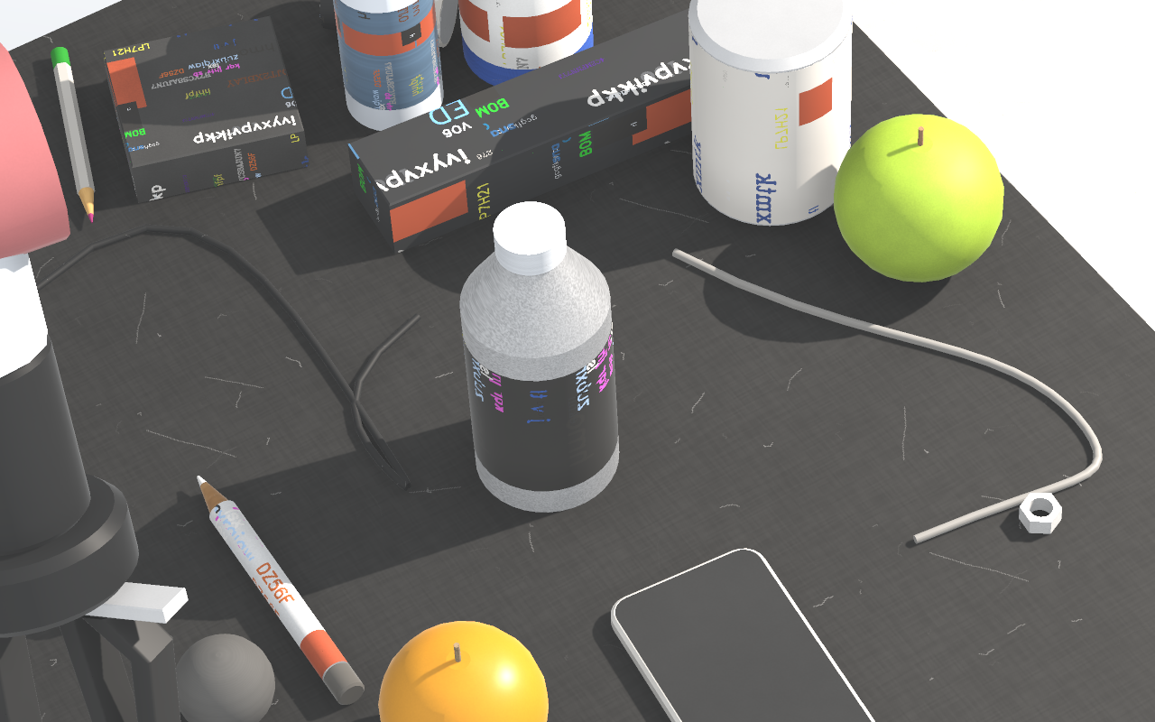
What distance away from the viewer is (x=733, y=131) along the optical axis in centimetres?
176.6

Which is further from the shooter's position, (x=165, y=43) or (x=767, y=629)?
(x=165, y=43)

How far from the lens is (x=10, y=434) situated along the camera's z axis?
1386mm

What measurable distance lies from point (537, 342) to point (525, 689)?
0.487 feet

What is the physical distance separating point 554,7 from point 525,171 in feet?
0.28

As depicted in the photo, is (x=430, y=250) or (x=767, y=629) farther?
(x=430, y=250)

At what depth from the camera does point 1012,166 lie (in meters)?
2.67

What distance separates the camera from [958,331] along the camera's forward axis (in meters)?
1.77

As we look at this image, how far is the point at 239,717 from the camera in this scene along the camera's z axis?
5.296 ft

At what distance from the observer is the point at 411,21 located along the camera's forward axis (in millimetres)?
1813

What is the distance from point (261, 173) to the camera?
184.6 centimetres

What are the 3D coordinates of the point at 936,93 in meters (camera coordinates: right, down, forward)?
(0.252, -0.188, 2.723)

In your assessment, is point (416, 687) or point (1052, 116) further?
point (1052, 116)

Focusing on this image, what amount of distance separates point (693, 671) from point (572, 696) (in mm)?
53

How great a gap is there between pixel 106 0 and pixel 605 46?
0.55m

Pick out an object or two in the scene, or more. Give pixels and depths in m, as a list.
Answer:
- marker (282, 597): 1.669 m

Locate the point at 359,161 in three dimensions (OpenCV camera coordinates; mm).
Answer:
(-101, -93, 1805)

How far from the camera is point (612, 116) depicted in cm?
181.7
